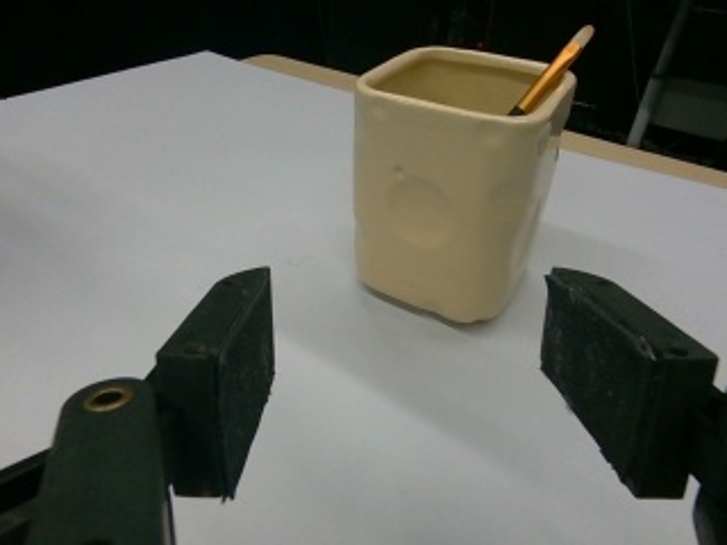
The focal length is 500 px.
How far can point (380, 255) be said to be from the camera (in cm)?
24.1

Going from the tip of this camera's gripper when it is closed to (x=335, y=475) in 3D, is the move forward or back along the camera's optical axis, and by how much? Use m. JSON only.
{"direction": "forward", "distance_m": 0.073}

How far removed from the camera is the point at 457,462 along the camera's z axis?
0.190 m

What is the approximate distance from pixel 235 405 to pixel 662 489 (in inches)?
2.60

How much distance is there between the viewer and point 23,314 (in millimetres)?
251

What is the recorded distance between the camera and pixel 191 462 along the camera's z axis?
72 mm

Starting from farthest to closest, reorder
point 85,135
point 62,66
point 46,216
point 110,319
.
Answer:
point 62,66 → point 85,135 → point 46,216 → point 110,319

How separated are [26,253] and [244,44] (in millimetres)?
1143

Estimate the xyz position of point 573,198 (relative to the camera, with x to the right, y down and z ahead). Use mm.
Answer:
(149, -52, 348)

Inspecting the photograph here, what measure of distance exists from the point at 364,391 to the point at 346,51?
5.102 feet

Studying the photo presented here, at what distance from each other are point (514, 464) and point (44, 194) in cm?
34.9

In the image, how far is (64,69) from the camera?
0.883 meters

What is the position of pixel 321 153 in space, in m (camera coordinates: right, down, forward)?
(-0.034, -0.097, 0.403)

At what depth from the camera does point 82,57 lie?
0.907 m

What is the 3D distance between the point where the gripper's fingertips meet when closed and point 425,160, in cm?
10.2

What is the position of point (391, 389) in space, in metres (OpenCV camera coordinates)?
(0.013, 0.051, 0.217)

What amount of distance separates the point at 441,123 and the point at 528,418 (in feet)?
0.411

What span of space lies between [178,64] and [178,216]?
353 mm

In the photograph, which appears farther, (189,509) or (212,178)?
(212,178)

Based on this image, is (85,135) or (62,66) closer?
(85,135)

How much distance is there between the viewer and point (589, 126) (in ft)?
5.788

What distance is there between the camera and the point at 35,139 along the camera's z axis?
1.364ft

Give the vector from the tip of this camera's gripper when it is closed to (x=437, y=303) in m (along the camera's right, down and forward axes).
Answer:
(0.026, 0.008, 0.127)

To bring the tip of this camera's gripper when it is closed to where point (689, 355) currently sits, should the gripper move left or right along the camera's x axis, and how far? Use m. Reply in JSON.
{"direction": "right", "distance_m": 0.036}

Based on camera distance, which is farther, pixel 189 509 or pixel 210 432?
pixel 189 509

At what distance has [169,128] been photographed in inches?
17.33

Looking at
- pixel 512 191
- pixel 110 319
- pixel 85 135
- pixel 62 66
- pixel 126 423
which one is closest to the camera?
pixel 126 423
